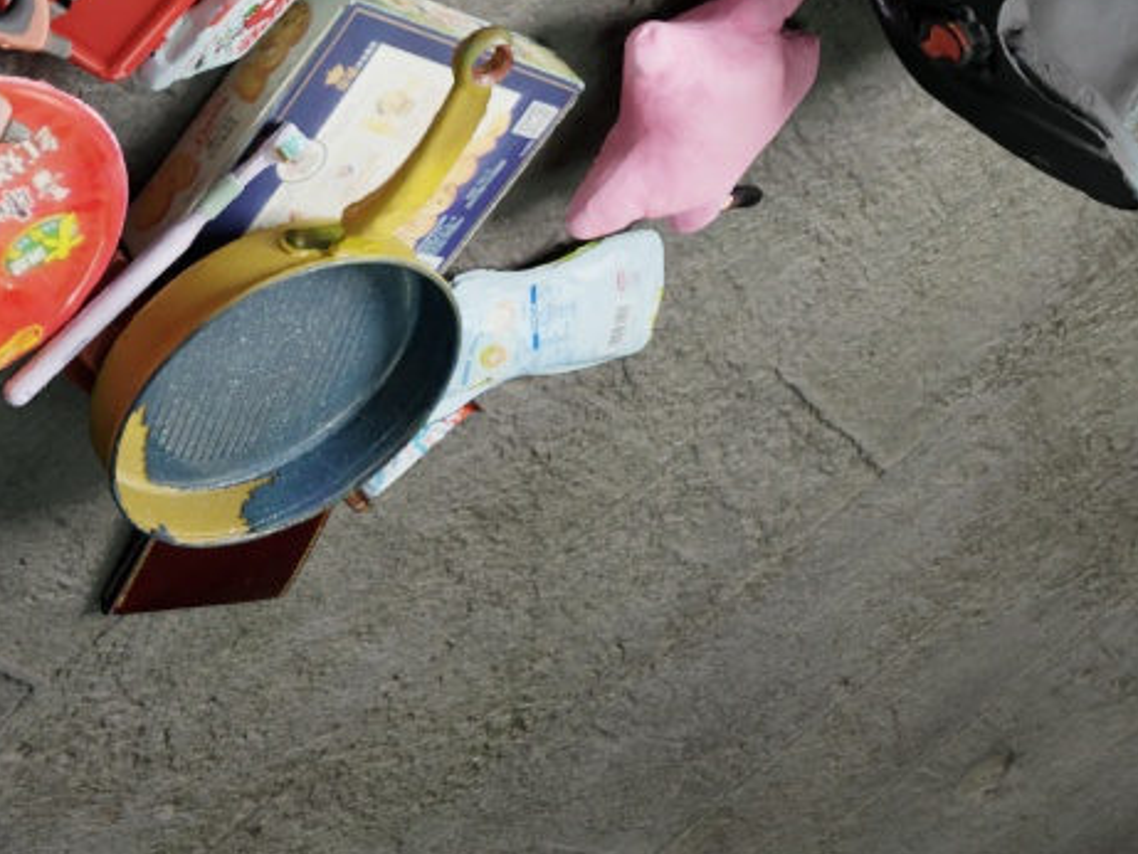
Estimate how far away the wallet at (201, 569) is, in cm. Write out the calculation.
Edges: (102, 610), (327, 514)
Actual size ~ 14.5 cm
Size in pixels = sqrt((327 - 102)**2 + (610 - 514)**2) = 245 px
Focal length ~ 2270 px
Depth = focal length * actual size / size in pixels = 2270 * 14.5 / 245 = 134.3 cm
